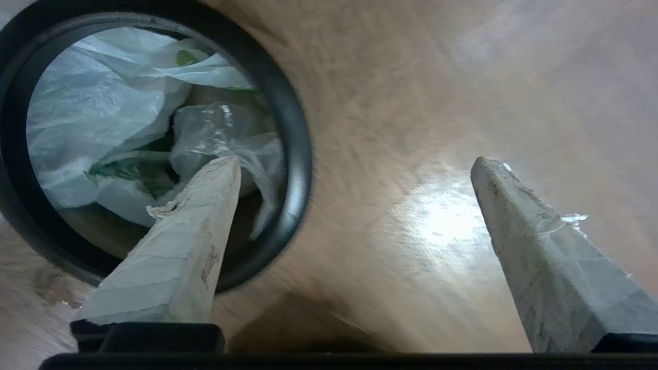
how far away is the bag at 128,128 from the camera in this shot roughly 261 mm
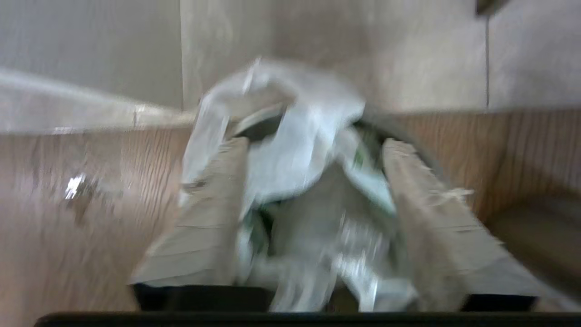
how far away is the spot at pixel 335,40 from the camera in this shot roughly 488 mm
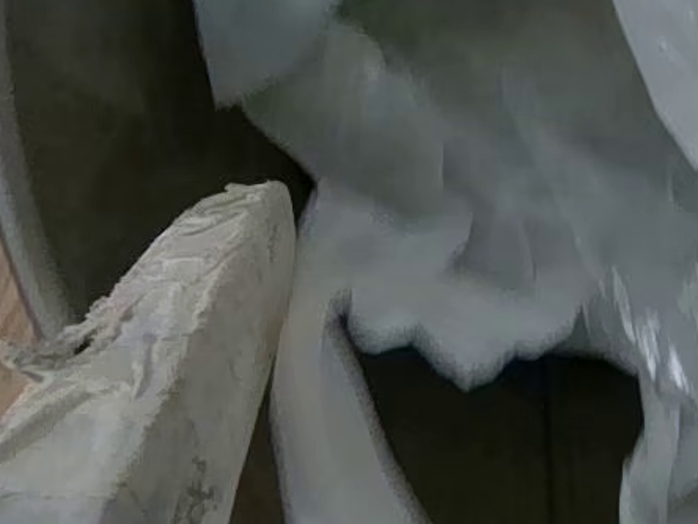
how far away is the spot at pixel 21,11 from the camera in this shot roughly 133 mm
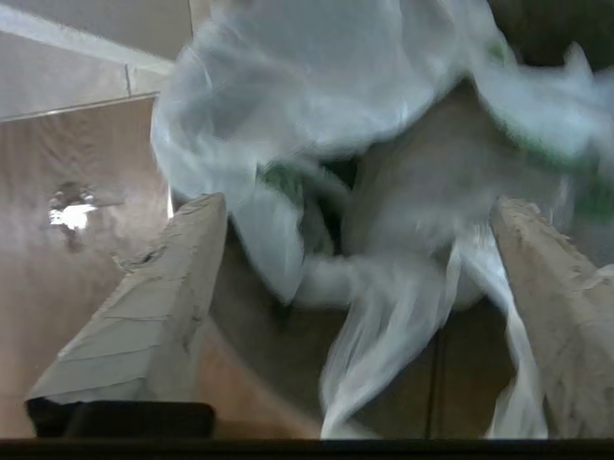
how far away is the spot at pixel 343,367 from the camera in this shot roughly 179 mm
